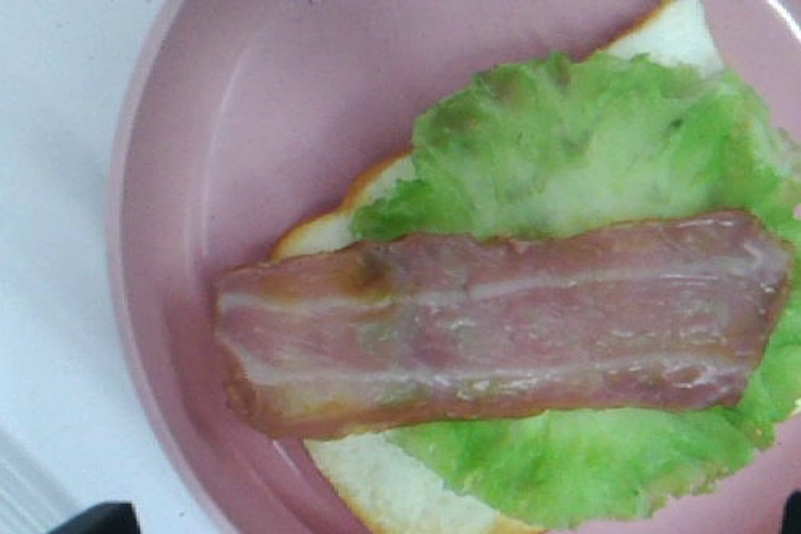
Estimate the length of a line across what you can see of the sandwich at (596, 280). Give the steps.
Actual span ≈ 13.6 cm
Endpoints: (320, 469), (795, 145)
Apparent span = √((795 - 320)² + (469 - 145)²) = 575 px
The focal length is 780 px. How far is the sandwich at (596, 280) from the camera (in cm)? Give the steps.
Depth = focal length × actual span / apparent span = 780 × 13.6 / 575 = 18.4 cm
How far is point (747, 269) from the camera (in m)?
0.174
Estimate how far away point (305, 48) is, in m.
0.193
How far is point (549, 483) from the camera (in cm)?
19.7
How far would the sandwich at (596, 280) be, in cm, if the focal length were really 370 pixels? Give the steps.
Depth = focal length × actual span / apparent span = 370 × 13.6 / 575 = 8.8 cm
